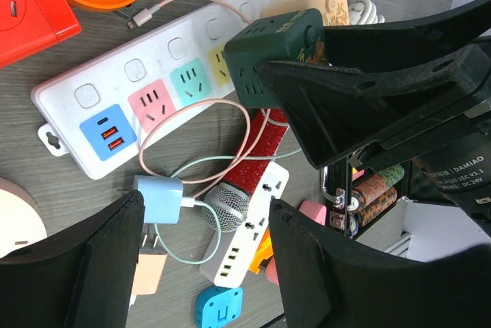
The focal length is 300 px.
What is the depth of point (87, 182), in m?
0.256
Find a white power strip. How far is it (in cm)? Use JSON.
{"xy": [226, 268], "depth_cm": 34.2}
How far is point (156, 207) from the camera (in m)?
0.267
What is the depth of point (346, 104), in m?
0.168
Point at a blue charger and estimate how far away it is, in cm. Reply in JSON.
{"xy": [219, 301], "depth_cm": 37.0}
